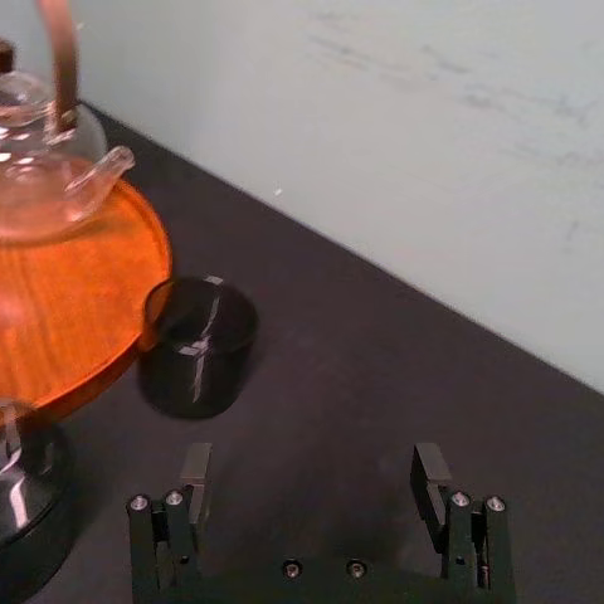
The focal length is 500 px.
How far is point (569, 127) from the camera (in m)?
0.353
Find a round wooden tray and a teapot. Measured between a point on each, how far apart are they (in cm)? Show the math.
Round wooden tray: at (34, 324), depth ≈ 30.9 cm
Teapot: at (0, 157), depth ≈ 32.0 cm
Gap across the image ≈ 11.2 cm
Depth gap = 32.0 - 30.9 = 1.1 cm
Distance = sqrt(gap across the image^2 + depth gap^2) = sqrt(11.2^2 + 1.1^2) = 11.3 cm
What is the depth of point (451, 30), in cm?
36.5
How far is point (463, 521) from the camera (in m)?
0.148
